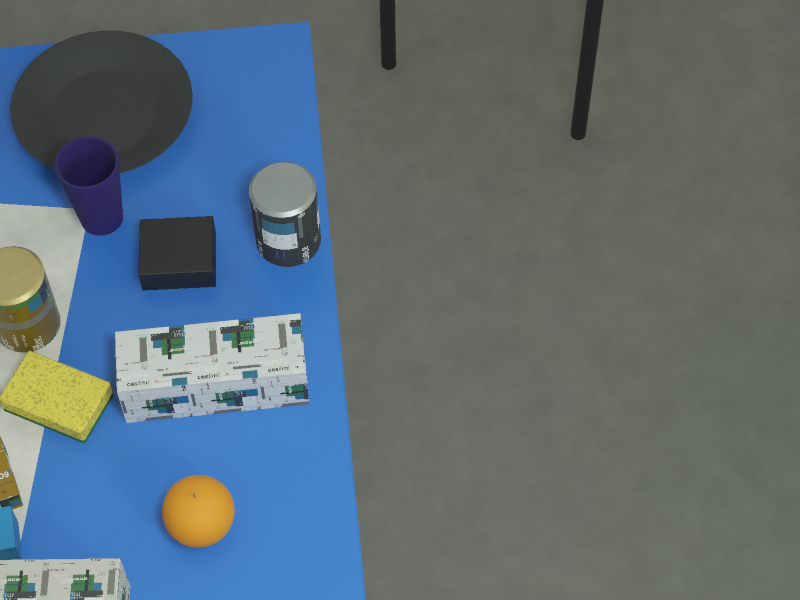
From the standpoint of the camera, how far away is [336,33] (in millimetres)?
3366

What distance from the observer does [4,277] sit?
1.89 meters

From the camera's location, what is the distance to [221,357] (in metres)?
1.89

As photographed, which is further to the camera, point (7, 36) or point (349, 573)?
point (7, 36)

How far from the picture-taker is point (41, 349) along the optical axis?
6.481ft

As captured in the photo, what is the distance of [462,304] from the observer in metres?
3.06

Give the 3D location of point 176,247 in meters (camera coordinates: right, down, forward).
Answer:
(-0.250, -0.059, 2.002)

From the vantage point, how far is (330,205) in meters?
3.17

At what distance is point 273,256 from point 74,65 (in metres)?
0.38

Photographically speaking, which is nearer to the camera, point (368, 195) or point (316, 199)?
point (316, 199)

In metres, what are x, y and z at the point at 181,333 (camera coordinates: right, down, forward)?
(-0.232, 0.036, 1.900)

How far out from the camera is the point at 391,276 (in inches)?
121.66

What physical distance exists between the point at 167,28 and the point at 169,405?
1610 mm

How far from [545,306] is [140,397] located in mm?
1288

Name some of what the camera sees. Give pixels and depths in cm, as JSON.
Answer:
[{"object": "plate", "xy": [102, 97], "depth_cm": 214.9}, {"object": "box", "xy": [211, 368], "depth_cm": 187.8}]

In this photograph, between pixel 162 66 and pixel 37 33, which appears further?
pixel 37 33

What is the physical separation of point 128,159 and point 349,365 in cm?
98.0

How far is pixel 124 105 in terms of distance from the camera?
7.028ft
